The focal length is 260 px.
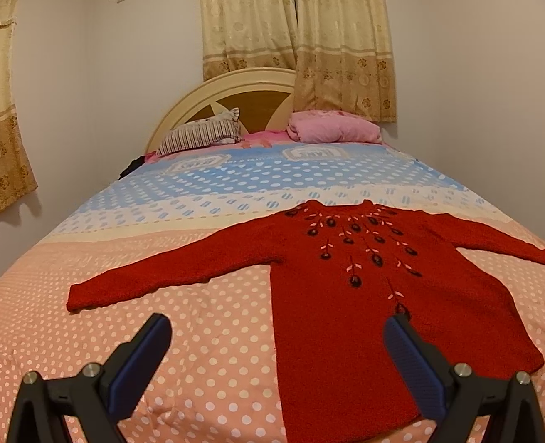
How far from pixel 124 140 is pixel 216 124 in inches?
38.54

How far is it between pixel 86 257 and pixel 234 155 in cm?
92.5

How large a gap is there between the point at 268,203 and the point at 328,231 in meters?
0.201

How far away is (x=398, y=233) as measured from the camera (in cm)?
46.6

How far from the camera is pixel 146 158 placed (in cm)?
184.3

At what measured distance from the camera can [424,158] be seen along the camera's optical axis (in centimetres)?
194.2

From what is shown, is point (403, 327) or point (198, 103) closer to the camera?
point (403, 327)

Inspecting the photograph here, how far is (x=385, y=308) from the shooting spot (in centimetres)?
29.4

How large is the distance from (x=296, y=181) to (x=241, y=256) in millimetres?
451

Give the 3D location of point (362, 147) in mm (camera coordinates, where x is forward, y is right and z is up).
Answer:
(1323, 500, 424)

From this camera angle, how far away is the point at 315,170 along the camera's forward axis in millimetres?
911

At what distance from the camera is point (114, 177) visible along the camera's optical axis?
6.793ft

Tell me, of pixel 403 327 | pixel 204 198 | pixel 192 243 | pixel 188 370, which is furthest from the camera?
pixel 204 198

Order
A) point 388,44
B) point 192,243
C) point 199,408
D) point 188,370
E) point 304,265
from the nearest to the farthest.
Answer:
point 199,408, point 188,370, point 304,265, point 192,243, point 388,44

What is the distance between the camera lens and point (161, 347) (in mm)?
89

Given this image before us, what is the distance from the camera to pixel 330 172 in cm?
89.0

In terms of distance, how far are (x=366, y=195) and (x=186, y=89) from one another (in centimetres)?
177.7

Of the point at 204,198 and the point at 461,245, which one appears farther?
the point at 204,198

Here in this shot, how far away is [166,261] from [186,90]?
1.826 m

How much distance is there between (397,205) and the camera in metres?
0.594

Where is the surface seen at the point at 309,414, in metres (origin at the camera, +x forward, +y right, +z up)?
(0.188, 0.035, -0.182)

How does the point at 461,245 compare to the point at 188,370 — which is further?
the point at 461,245

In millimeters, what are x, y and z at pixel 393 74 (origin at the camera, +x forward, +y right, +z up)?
(1637, 964, 1213)
